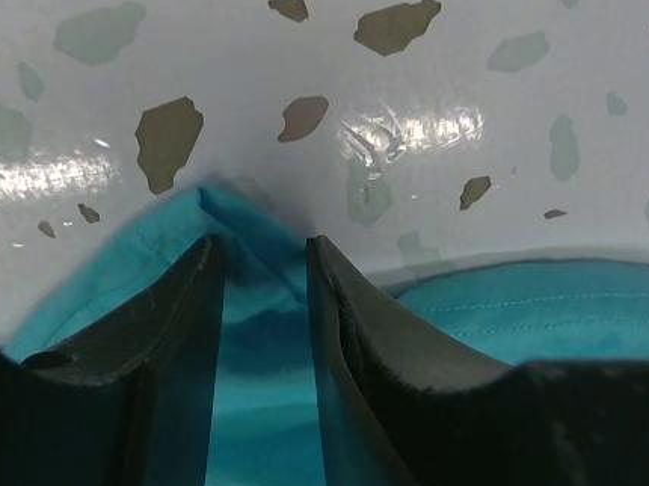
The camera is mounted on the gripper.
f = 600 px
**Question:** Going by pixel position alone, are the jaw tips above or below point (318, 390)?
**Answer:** In the 2D image, the jaw tips are above point (318, 390).

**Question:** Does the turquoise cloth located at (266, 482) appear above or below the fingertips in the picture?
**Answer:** The turquoise cloth located at (266, 482) appears below the fingertips in the picture.

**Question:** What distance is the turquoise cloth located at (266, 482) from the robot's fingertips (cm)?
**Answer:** I'd put it at 6.7 centimeters.

